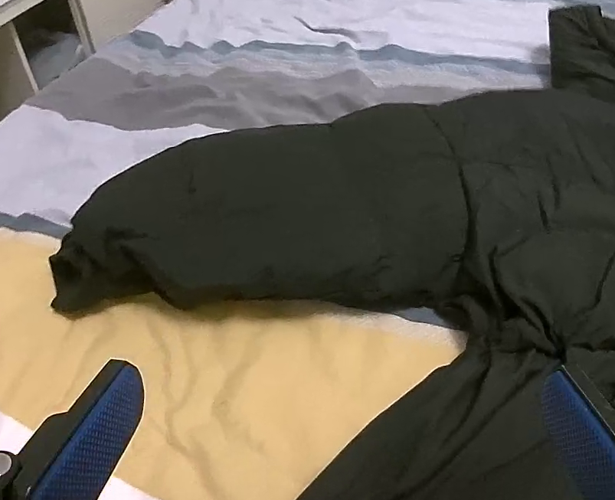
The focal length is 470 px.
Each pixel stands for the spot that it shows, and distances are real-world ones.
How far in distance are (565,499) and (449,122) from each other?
12.96 inches

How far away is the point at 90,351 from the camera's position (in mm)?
332

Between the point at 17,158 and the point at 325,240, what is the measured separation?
446mm

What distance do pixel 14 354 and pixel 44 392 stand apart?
5.3cm

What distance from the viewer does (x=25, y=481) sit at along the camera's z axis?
0.06 meters

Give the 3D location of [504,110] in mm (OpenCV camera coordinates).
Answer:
(188, -133, 410)

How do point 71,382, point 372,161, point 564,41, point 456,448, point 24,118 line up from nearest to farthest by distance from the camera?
point 456,448 → point 71,382 → point 372,161 → point 564,41 → point 24,118

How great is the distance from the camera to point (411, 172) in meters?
0.36

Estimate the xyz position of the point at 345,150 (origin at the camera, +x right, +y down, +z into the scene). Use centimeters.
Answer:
(3.1, -8.2, 38.4)

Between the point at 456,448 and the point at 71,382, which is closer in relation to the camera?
the point at 456,448

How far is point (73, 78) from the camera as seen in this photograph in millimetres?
649

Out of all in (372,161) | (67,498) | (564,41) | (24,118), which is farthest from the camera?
(24,118)

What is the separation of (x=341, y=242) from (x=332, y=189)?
52 millimetres

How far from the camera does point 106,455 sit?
0.09 m

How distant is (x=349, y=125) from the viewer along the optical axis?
41.6 cm

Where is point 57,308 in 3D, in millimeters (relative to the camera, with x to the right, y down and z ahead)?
(-211, 51, 356)

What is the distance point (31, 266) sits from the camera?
0.40 meters

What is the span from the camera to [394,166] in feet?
1.19

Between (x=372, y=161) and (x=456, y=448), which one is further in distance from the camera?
(x=372, y=161)

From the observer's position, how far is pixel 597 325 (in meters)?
0.24

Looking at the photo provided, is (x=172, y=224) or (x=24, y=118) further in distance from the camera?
(x=24, y=118)

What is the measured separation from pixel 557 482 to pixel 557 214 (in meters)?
0.20

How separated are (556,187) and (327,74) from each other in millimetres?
346
